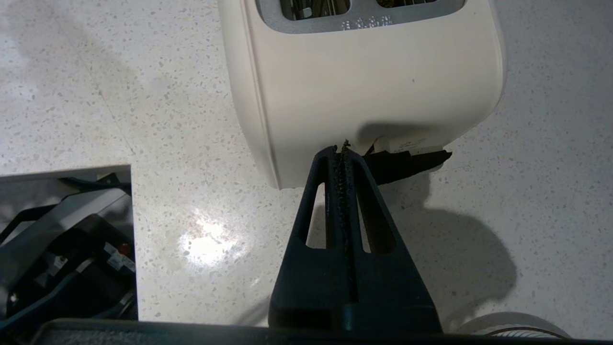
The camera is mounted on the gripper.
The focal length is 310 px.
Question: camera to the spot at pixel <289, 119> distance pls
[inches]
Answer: 5.0 inches.

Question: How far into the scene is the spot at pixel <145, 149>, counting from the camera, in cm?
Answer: 28.1 centimetres.

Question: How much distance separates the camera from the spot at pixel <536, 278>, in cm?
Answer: 29.5 centimetres.

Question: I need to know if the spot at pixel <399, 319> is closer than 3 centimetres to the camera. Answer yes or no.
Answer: No.

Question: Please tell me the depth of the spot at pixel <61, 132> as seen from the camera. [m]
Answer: 0.276 metres.

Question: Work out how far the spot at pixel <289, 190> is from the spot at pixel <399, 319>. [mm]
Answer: 222 millimetres.

